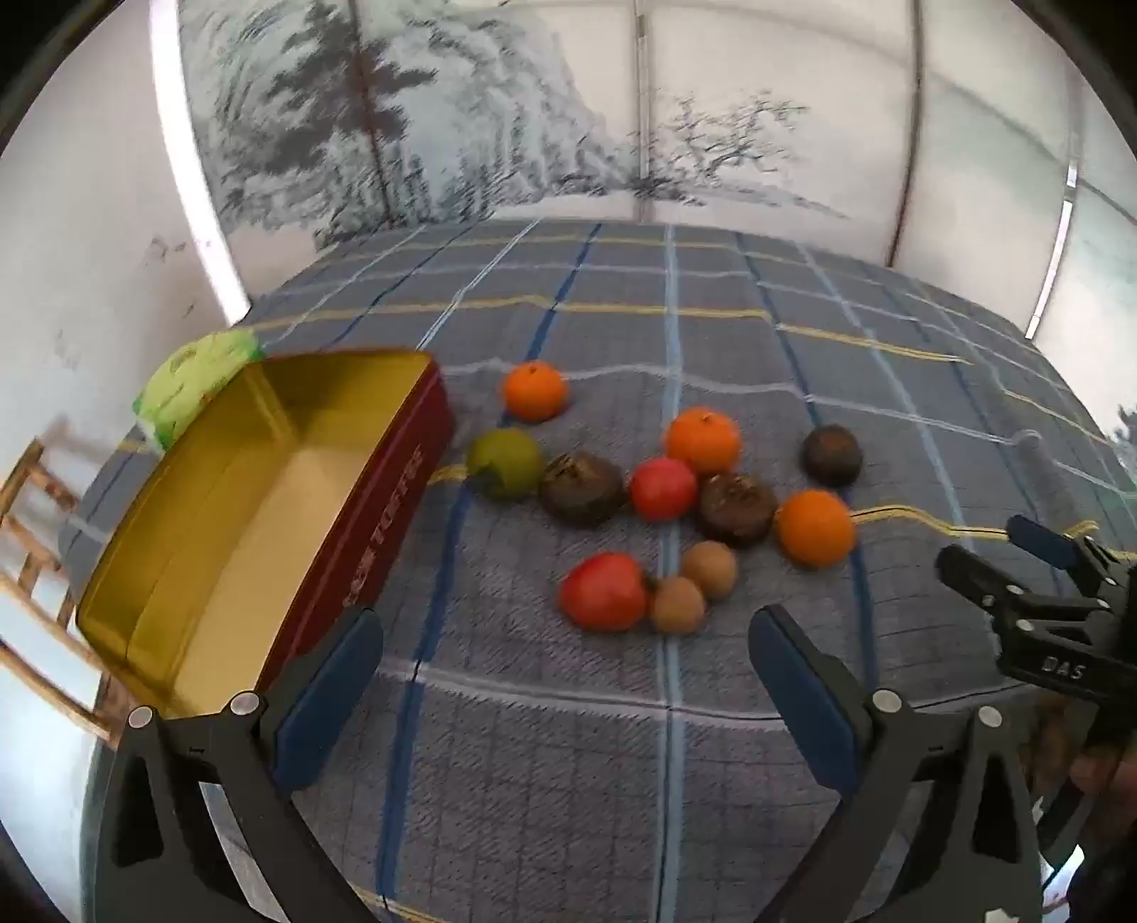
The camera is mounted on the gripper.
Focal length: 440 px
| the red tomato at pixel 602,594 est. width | 35 mm. |
